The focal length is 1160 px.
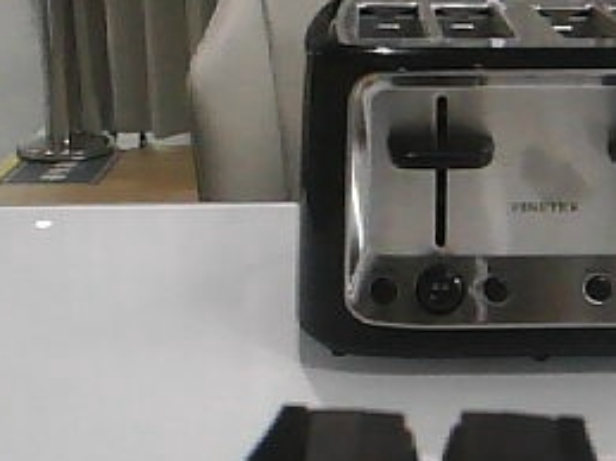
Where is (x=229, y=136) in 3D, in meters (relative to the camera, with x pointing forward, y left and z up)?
(1.438, 0.094, 0.114)

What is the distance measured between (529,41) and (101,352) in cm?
29.5

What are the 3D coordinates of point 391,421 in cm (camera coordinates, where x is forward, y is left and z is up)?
(11.3, -0.8, -1.9)

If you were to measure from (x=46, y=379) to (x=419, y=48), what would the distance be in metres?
0.265

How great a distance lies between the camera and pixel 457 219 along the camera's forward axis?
61.3 cm

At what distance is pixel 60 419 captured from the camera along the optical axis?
0.597m

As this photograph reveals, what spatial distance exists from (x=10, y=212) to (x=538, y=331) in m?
0.482

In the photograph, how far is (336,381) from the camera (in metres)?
0.626

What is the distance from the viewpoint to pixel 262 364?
2.131 ft

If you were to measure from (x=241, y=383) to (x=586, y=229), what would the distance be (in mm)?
202

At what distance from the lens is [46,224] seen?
903 millimetres

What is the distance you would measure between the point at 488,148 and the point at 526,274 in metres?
0.074

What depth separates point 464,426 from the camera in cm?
11.1

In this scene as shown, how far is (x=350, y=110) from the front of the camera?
0.597 m

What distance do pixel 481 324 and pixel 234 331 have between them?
15.9 centimetres

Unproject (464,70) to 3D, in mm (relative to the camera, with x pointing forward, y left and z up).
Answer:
(590, -80, 82)

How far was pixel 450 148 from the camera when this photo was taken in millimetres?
593

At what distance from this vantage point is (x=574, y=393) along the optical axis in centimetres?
60.3
